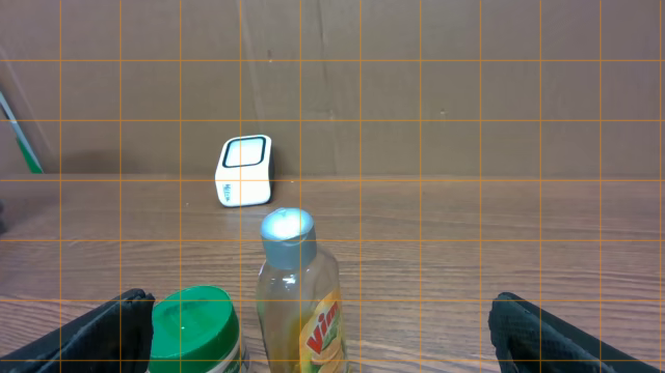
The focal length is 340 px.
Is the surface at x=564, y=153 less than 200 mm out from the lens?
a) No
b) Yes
a
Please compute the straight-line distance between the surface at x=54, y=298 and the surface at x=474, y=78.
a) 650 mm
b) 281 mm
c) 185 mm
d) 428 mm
a
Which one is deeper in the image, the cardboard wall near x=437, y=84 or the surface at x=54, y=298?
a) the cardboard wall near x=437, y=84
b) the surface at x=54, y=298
a
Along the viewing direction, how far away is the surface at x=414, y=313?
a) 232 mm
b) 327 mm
b
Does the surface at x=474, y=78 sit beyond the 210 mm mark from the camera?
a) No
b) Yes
b
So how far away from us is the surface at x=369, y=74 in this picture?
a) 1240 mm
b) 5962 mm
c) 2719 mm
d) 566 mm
d
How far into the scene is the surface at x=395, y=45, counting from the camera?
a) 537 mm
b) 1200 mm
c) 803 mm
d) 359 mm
a
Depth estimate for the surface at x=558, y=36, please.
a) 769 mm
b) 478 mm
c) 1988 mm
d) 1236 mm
b
